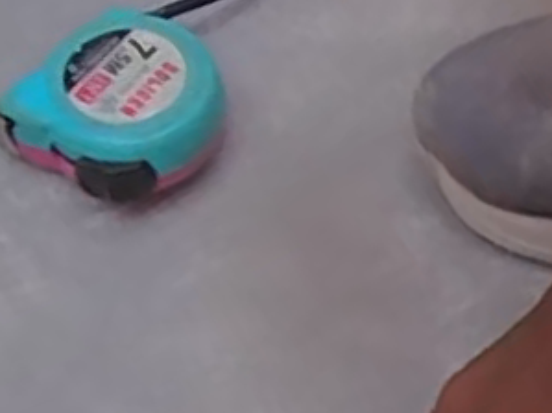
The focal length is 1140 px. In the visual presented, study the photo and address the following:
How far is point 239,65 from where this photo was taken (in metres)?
0.519

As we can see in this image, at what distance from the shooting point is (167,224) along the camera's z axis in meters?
0.479

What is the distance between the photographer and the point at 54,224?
475 mm

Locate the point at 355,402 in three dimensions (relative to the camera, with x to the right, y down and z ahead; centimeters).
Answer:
(3.0, 7.5, 44.2)

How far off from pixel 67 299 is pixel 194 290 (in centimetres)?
5.1

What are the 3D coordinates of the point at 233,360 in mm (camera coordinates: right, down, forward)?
(-17, 60, 451)

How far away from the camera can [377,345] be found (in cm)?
45.6

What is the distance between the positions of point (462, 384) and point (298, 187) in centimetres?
15.3

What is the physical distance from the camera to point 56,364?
17.46 inches

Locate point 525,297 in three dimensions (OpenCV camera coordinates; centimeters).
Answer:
(10.1, 3.7, 46.6)

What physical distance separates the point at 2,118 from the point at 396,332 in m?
0.182

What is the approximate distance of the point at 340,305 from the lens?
466mm

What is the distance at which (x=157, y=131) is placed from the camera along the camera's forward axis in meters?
0.449

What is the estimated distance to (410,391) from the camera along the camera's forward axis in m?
0.445

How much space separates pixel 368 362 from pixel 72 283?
4.82 inches

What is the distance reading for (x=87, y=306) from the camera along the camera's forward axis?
1.501 ft
